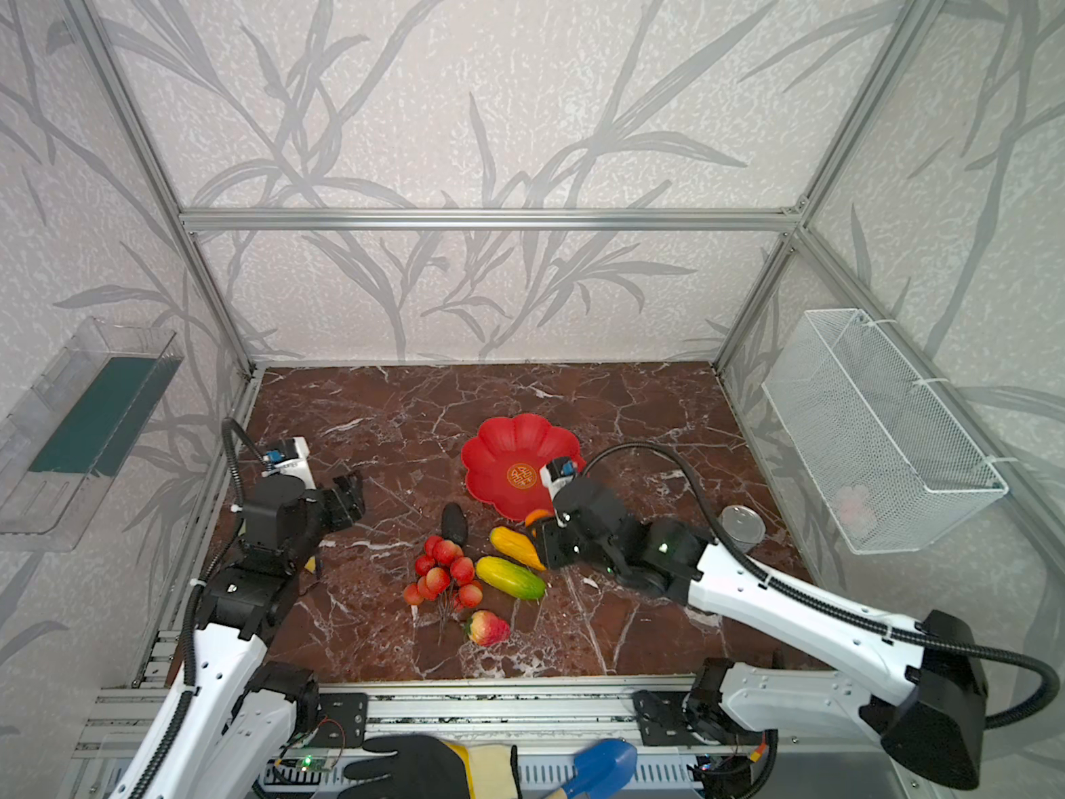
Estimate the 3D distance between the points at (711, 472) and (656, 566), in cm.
61.0
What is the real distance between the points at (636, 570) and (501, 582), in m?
0.353
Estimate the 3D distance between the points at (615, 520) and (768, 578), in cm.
15.6
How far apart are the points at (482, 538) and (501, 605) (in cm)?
12.7
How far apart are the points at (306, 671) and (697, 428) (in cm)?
92.0
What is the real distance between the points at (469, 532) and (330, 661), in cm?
31.9
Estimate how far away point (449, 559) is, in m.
0.829
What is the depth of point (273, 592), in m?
0.523
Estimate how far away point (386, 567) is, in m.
0.911
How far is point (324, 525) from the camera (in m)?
0.654
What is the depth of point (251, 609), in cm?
50.9
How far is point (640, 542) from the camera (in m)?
0.560
